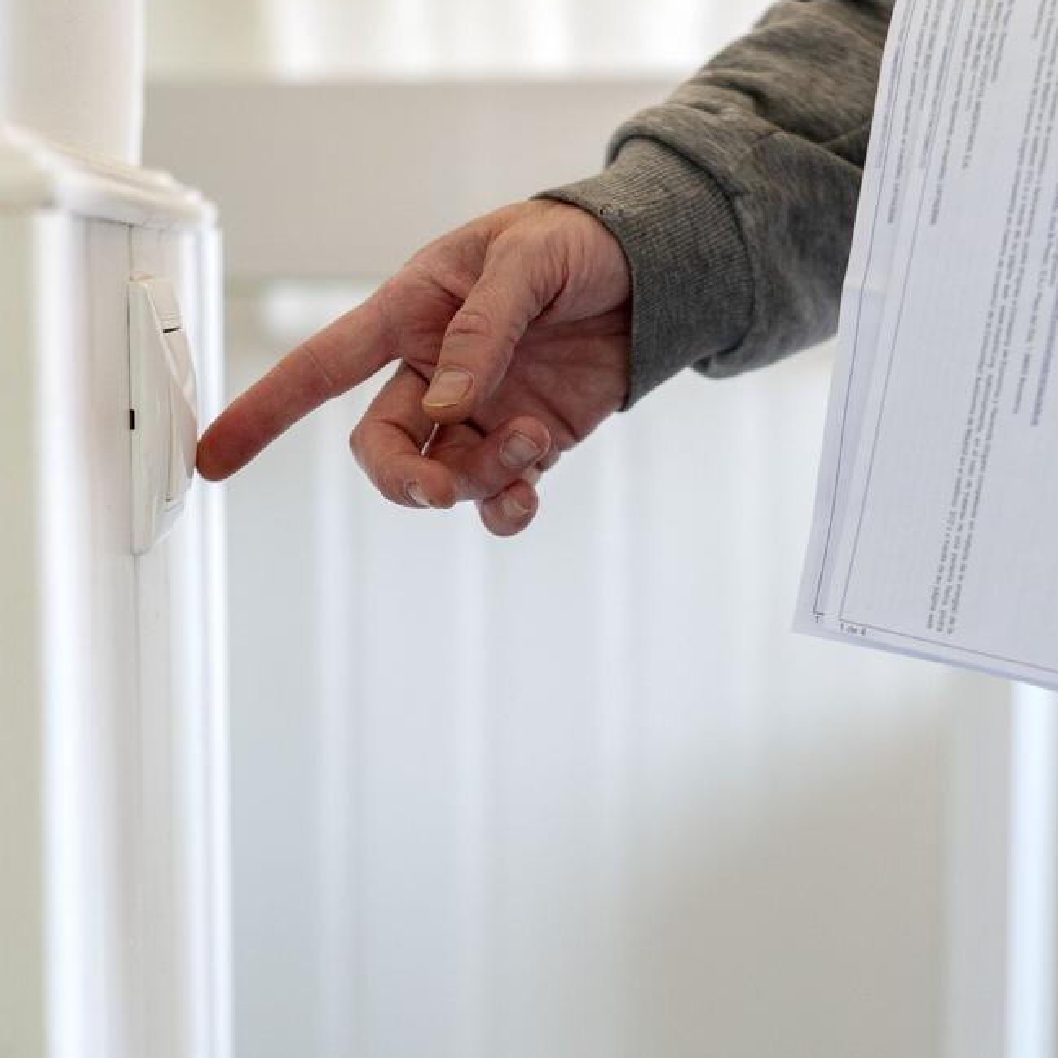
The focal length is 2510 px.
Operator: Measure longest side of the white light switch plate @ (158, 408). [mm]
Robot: 85mm
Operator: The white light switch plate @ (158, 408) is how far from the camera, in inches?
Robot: 31.7in
